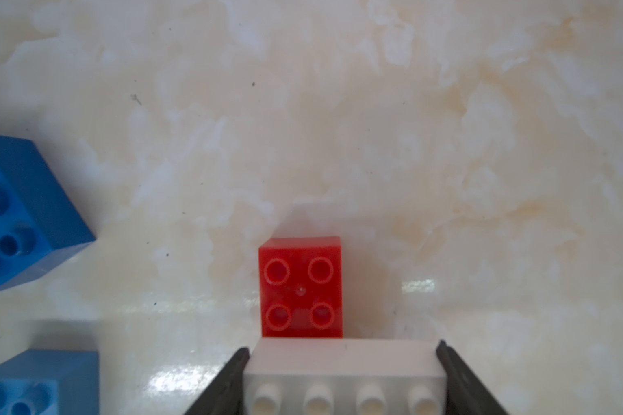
Answer up or down. In the frame, which way is the small red brick at (300, 287) from the white brick at (345, 395)? -> Up.
Would the gripper fingertips undershoot the small red brick at (300, 287) given a forward move of 45 millimeters? True or false? -> False.
in the photo, which way should the gripper shift sideways to get in line with the small red brick at (300, 287)? -> Left.
